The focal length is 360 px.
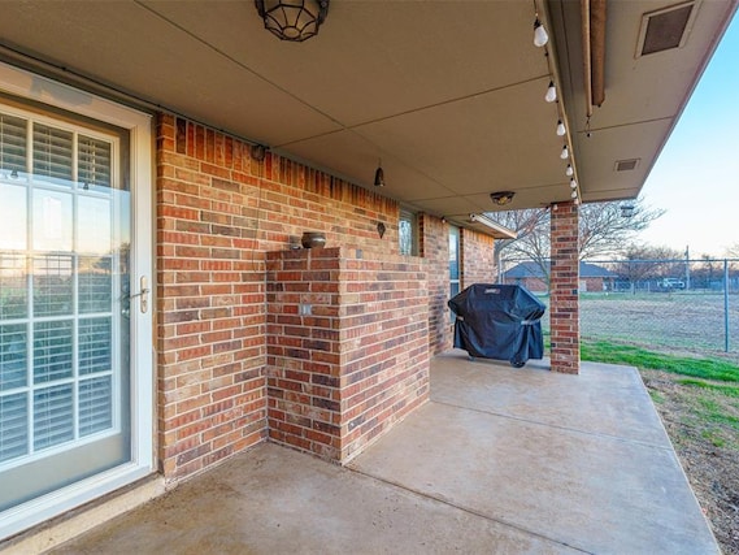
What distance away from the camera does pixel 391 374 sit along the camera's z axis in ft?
10.7

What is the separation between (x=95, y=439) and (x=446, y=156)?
337 cm

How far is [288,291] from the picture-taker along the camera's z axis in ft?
9.30

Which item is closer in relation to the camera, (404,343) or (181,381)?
(181,381)

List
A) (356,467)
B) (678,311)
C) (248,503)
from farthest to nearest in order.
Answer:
1. (678,311)
2. (356,467)
3. (248,503)

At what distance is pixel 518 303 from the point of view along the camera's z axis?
18.2 ft

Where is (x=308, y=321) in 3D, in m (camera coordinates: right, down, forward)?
(-0.48, 0.34, 2.74)

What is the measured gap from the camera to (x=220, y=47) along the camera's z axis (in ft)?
5.42

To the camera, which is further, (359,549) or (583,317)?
(583,317)

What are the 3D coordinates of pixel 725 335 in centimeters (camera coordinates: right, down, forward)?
(600, 99, 639)

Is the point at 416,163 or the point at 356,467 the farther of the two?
the point at 416,163

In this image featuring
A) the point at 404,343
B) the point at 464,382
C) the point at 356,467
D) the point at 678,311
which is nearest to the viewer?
the point at 356,467

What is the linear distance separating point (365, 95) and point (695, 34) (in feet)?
5.30

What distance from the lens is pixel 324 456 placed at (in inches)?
103

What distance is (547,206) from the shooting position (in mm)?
5490

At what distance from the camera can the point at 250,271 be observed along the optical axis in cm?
280

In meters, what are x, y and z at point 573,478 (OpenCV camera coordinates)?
(1.35, 1.34, 2.46)

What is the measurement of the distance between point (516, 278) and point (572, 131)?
7.01m

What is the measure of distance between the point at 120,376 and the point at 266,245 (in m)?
1.39

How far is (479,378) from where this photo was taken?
483 centimetres

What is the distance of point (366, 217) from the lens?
457cm

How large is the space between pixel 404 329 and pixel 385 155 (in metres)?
1.65

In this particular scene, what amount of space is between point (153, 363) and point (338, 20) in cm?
216
